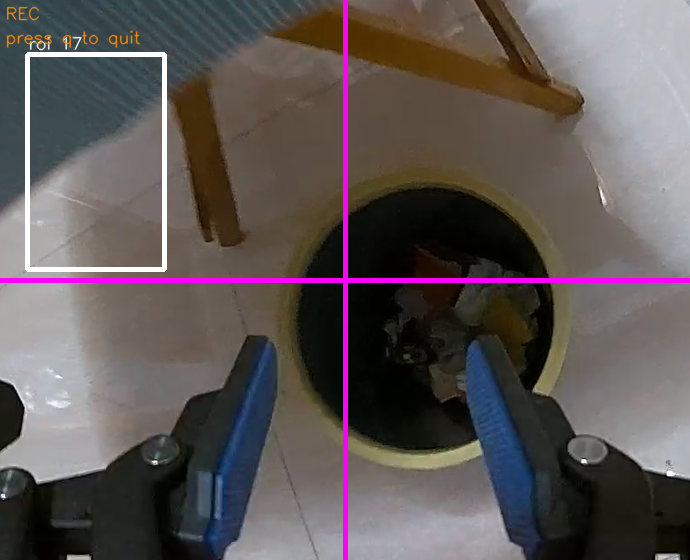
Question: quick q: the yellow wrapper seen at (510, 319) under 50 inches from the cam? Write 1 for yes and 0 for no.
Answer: 1

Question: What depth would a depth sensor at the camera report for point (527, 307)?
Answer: about 21.4 inches

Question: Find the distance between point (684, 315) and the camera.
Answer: about 20.5 inches

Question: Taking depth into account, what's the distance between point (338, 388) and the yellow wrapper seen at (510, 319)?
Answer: about 8.1 inches

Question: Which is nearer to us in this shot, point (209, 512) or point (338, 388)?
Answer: point (209, 512)

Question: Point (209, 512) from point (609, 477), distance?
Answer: about 2.4 inches

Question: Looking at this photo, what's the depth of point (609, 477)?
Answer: about 2.9 inches

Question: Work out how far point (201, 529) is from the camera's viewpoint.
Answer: about 2.7 inches

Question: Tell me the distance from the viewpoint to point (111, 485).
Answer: about 2.8 inches

